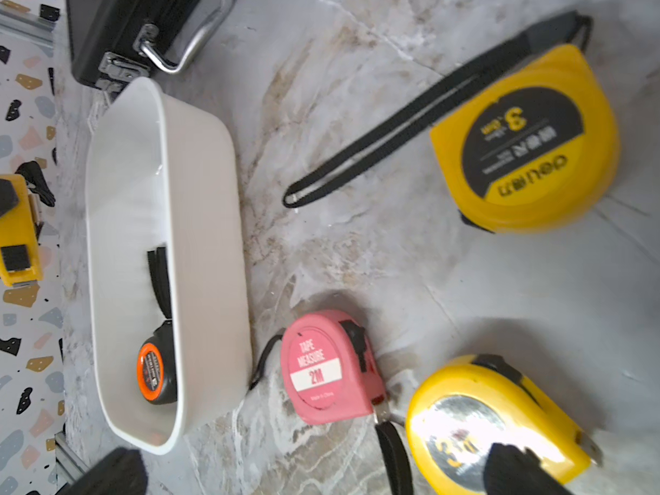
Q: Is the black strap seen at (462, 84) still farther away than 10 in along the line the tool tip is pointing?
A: no
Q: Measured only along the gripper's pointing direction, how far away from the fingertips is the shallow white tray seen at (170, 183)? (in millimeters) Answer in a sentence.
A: Moving straight along its axis, the tool tip reaches the level of the shallow white tray seen at (170, 183) after 163 mm.
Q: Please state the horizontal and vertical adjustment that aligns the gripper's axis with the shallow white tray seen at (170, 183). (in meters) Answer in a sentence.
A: The sideways and vertical offset from the gripper's axis to the shallow white tray seen at (170, 183) is 0.094 m to the left and 0.023 m up.
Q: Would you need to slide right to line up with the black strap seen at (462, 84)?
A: yes
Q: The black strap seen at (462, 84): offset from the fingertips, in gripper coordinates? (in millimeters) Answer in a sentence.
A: In the gripper's frame, the offset from the fingertips to the black strap seen at (462, 84) is 65 mm to the right, 79 mm up and 120 mm forward.
